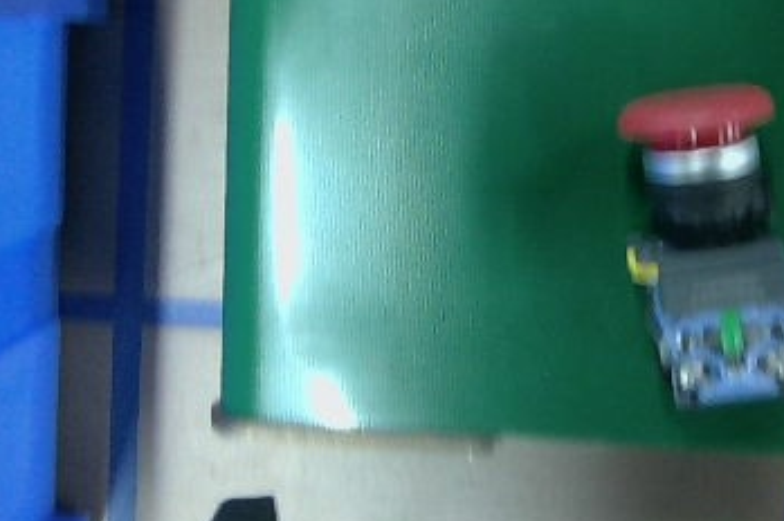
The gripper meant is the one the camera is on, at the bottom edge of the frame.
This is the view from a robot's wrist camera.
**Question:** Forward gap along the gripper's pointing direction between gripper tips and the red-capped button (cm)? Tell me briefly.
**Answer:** Still 12.0 centimeters.

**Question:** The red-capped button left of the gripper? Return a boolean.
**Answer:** false

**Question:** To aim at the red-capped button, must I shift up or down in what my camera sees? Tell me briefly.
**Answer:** Up, in its own frame.

